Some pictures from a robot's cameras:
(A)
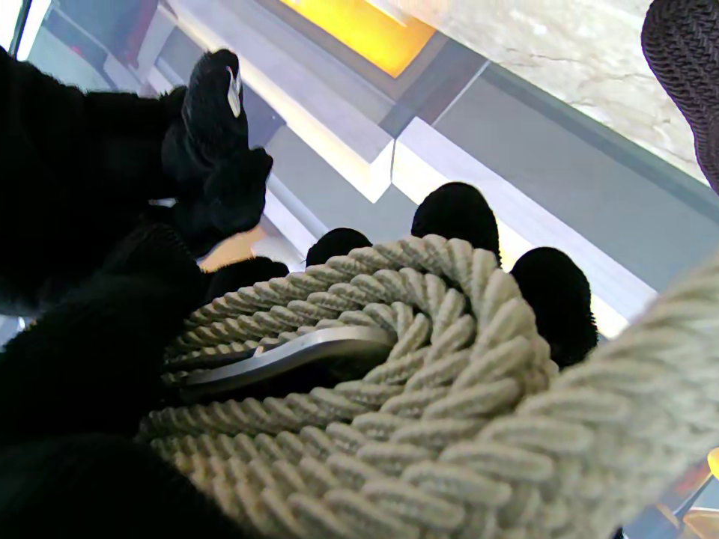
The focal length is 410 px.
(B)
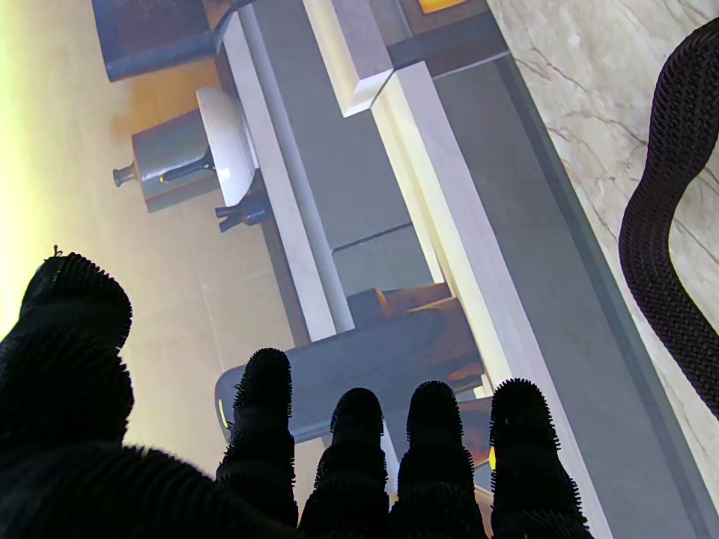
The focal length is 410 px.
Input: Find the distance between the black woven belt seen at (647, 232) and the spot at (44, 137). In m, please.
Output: 0.622 m
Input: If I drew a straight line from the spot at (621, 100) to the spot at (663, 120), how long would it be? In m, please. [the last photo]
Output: 0.092 m
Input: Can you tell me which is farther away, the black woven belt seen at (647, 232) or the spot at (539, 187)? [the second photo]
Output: The spot at (539, 187)
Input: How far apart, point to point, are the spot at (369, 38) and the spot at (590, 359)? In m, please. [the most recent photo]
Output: 0.395 m
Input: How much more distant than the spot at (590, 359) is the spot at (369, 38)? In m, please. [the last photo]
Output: 0.078 m
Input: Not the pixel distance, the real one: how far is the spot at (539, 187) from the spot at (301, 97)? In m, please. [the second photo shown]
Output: 0.264 m
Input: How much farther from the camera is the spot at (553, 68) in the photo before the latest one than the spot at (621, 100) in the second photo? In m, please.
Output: 0.061 m
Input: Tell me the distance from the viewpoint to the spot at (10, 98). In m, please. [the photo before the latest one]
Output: 0.128 m
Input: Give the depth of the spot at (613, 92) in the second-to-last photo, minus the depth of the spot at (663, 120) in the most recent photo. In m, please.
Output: 0.105 m
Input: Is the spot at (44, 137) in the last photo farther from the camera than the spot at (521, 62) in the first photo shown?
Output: Yes
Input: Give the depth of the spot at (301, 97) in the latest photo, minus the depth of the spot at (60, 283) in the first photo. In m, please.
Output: 0.318 m
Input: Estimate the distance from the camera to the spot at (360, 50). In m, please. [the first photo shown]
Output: 0.497 m
